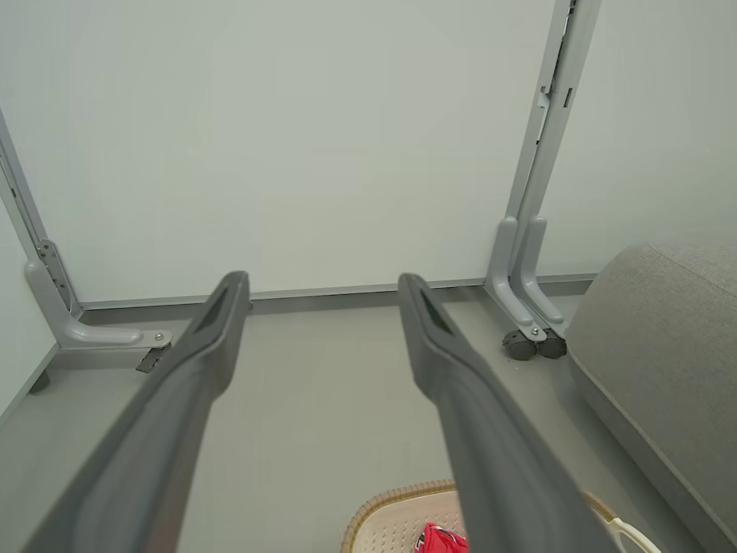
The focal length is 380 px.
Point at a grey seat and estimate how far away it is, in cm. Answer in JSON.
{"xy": [685, 332], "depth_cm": 44.1}
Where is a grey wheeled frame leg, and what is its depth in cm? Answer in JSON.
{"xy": [77, 336], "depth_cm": 69.7}
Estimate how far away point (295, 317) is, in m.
0.899
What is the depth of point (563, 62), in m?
0.669
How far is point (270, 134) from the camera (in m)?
0.680
